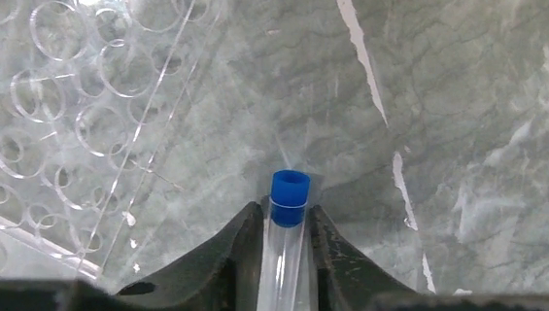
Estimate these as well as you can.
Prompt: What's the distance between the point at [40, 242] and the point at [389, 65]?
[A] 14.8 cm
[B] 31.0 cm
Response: [A]

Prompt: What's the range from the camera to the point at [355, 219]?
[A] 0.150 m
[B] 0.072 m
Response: [A]

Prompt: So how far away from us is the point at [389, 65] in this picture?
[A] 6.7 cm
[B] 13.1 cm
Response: [B]

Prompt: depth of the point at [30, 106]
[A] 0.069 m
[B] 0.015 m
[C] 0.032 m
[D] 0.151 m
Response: [D]

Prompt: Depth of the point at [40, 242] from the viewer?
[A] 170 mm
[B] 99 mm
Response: [A]

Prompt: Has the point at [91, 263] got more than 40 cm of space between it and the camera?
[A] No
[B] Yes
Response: [A]

